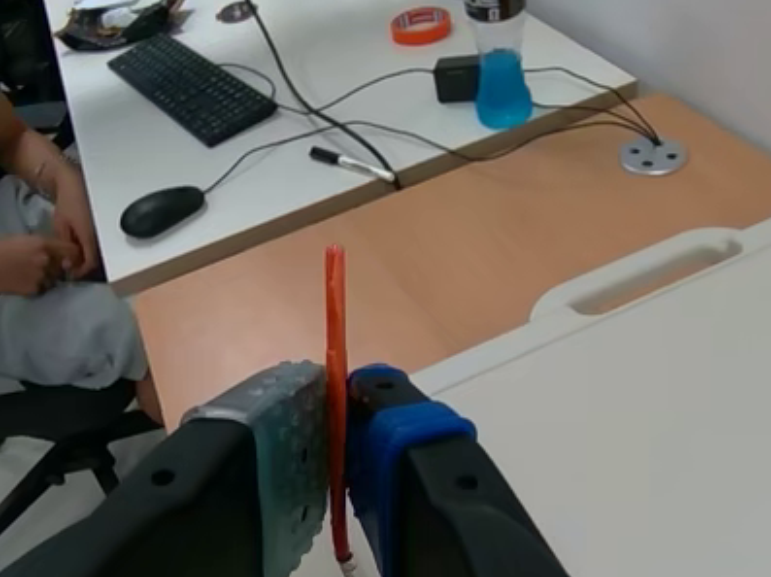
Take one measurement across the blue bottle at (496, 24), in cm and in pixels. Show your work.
True span ≈ 5.4 cm
Edges: (475, 26), (523, 23)
Apparent span = √((523 − 475)² + (26 − 23)²) = 48 px
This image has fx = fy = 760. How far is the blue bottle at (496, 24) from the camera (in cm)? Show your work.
Distance from the camera = focal length × true span / apparent span = 760 × 5.4 / 48 = 85.5 cm
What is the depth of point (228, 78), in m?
1.093
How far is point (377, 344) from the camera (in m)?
0.716
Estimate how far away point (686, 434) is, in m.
0.341
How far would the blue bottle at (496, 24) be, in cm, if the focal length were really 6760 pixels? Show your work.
Distance from the camera = focal length × true span / apparent span = 6760 × 5.4 / 48 = 760.5 cm
